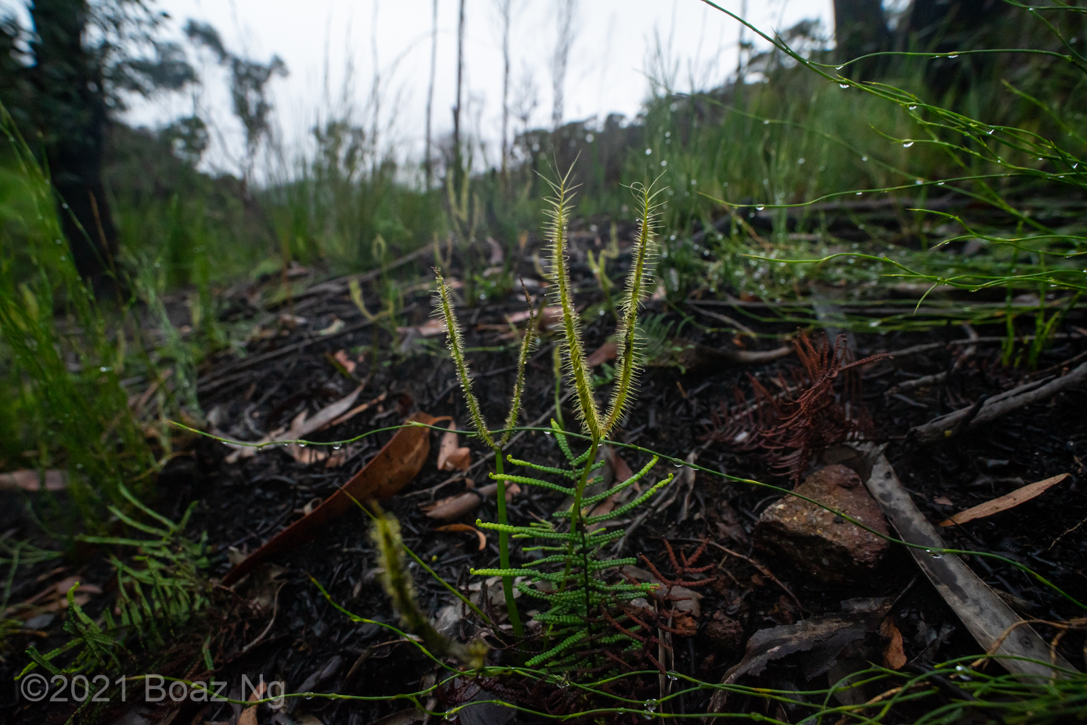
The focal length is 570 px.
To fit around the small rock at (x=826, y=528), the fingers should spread 0.055 m.
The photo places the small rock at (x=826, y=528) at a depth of 0.234 m.
